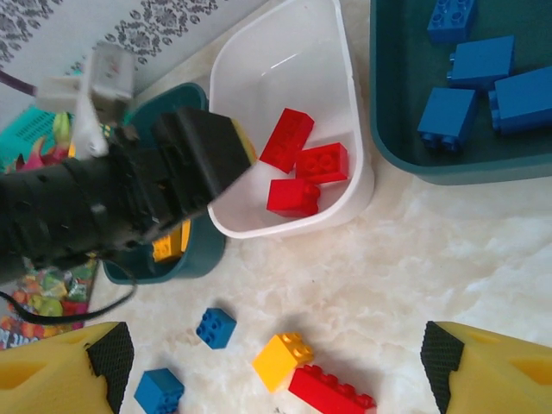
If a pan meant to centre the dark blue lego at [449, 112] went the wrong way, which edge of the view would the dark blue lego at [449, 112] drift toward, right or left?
right

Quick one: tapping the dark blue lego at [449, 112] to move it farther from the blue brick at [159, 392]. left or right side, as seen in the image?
left

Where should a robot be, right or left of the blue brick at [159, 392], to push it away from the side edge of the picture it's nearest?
left

